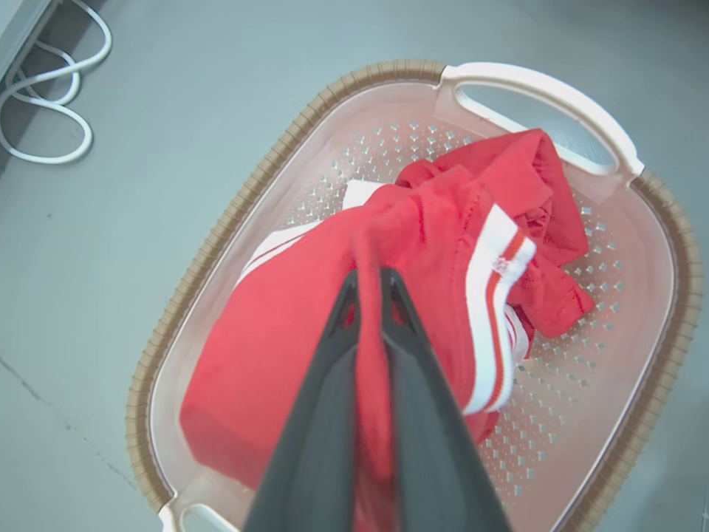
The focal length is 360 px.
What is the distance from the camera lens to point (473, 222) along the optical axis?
4.13 inches

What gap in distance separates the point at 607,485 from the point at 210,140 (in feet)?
1.45

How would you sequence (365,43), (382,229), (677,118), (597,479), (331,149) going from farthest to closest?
(365,43)
(677,118)
(331,149)
(597,479)
(382,229)

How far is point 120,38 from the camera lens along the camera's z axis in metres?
0.45

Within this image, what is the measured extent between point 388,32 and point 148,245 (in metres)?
0.35

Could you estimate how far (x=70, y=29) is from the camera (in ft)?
1.51

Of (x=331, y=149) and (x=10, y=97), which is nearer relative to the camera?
(x=331, y=149)

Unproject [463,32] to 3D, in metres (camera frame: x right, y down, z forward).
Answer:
(0.112, -0.241, 0.356)

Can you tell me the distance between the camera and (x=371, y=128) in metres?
0.24

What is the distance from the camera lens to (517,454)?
8.55 inches

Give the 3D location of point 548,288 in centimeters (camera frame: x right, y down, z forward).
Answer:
(12.0, 1.4, 21.6)

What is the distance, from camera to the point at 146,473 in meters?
0.21

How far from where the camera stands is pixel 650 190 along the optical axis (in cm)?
16.3

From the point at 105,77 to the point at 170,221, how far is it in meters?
0.22

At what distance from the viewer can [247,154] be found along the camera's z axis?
394 mm

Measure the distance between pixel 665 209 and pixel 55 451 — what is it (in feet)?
1.93

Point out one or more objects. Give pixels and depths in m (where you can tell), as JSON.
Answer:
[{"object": "clothing", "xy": [265, 355]}, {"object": "basket", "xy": [679, 295], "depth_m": 0.159}]

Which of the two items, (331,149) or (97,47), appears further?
(97,47)
